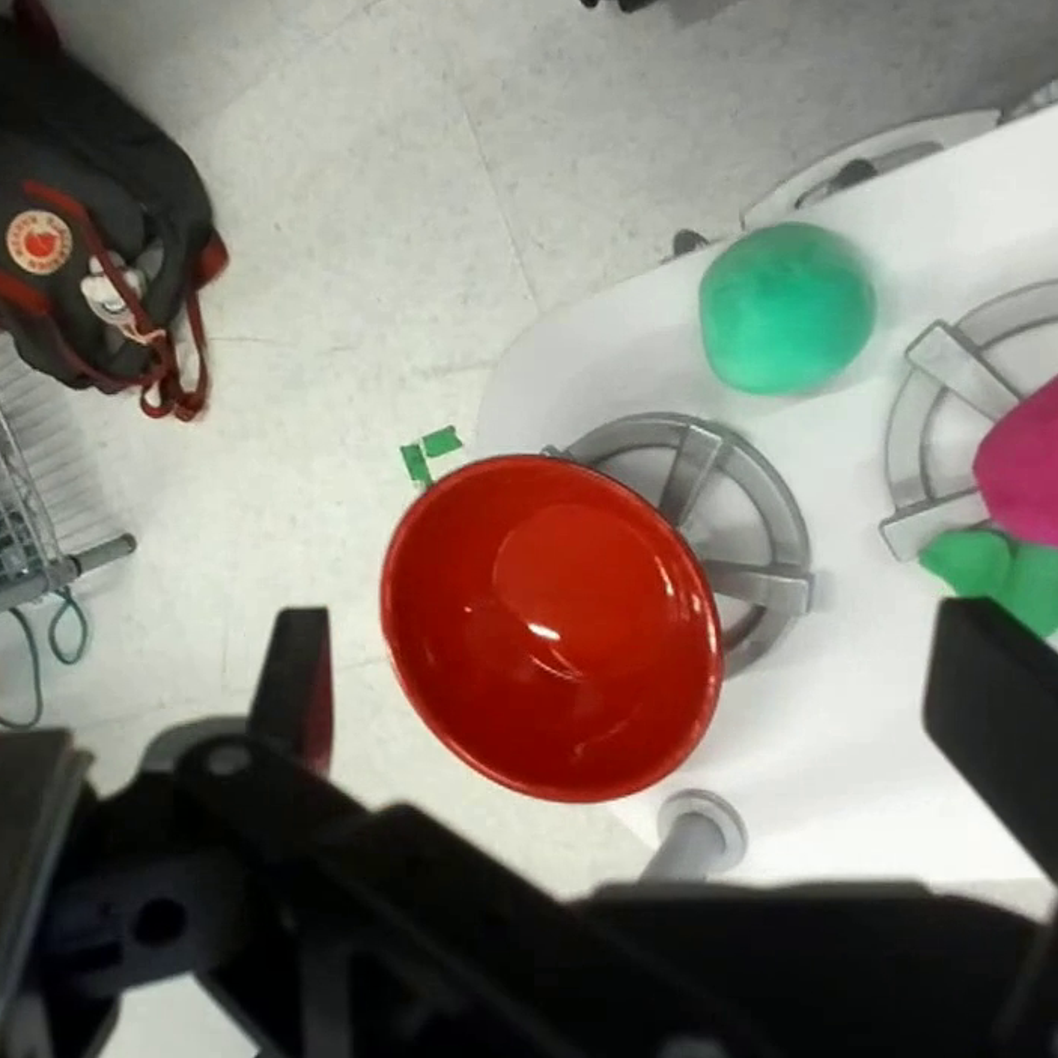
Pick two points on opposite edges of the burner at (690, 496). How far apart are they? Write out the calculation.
Real size ≈ 12.5 cm
Edges: (626, 418), (793, 622)
Apparent size = √((793 - 626)² + (622 - 418)²) = 264 px
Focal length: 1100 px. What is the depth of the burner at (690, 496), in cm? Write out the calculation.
Distance from the camera = focal length × real size / apparent size = 1100 × 12.5 / 264 = 52.1 cm
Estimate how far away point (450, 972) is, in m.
0.079
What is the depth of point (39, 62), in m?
1.191
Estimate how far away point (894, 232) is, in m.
0.464
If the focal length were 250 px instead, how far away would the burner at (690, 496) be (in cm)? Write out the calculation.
Distance from the camera = focal length × real size / apparent size = 250 × 12.5 / 264 = 11.8 cm
